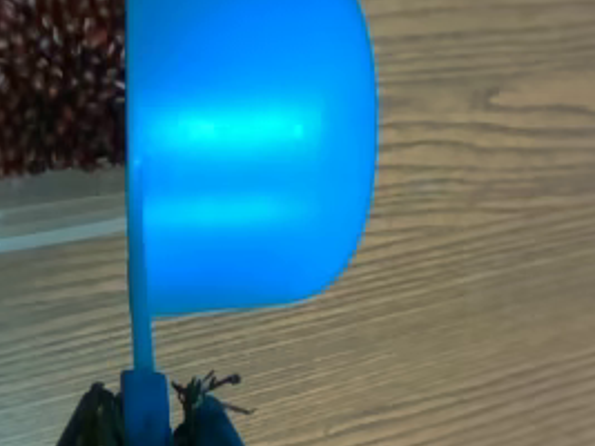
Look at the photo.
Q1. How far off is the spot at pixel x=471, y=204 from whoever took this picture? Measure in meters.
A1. 0.402

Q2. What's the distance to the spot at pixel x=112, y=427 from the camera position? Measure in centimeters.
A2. 7.6

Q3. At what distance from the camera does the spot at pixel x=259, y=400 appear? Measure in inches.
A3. 14.3

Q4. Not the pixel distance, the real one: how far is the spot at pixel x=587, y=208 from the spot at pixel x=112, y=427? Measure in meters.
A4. 0.416

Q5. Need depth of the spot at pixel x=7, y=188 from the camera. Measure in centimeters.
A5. 24.1

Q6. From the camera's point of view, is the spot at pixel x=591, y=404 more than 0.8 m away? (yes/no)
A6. no

